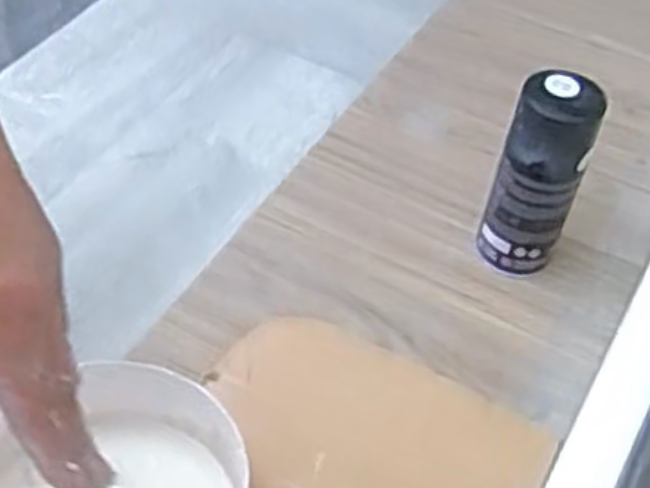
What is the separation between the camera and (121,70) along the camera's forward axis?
97.7 cm

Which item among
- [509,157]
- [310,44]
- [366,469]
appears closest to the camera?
[366,469]

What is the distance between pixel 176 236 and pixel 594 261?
351mm

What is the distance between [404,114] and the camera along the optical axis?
3.179 ft

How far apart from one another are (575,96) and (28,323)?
1.669 ft

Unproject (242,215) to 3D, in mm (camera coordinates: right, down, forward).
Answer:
(-71, -24, 863)

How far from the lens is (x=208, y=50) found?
1.003 meters

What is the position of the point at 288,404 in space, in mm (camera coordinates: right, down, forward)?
(-27, 116, 729)

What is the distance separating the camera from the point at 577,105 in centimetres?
73.4

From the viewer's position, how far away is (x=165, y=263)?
81.1cm

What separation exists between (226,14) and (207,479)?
21.56 inches

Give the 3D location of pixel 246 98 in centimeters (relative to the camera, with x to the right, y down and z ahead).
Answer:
(-7.5, -14.0, 96.4)

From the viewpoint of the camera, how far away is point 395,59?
100.9cm

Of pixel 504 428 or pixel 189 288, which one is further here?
pixel 189 288

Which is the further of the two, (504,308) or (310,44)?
(310,44)

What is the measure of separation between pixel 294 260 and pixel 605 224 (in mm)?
272

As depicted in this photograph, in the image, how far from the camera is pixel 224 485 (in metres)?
0.663

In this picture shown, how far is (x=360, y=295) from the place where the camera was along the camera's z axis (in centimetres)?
81.0

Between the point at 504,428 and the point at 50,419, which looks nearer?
the point at 50,419

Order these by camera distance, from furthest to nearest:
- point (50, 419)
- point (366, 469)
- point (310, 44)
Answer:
point (310, 44)
point (366, 469)
point (50, 419)

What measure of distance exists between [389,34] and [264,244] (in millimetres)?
314

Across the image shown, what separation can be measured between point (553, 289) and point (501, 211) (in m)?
0.083

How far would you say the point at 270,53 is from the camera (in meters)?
1.016
